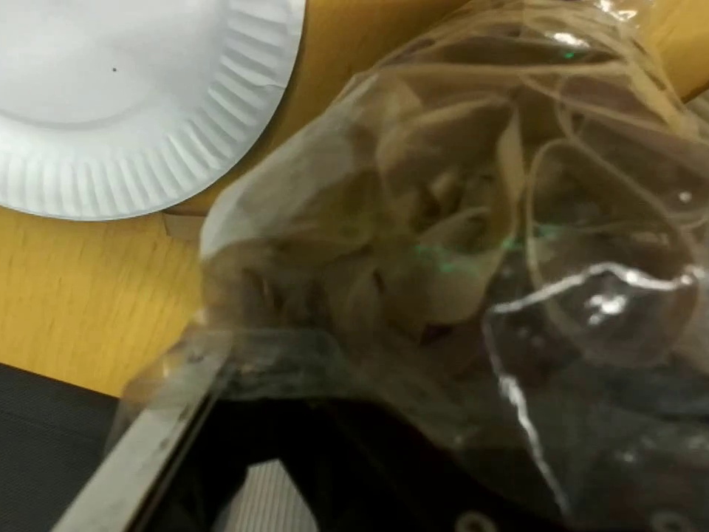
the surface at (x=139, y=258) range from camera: 0.30 m
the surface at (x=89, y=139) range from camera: 0.25 m
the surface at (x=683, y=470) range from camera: 0.08 m
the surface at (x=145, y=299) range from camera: 0.32 m
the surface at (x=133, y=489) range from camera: 0.08 m
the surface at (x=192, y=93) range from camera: 0.23 m
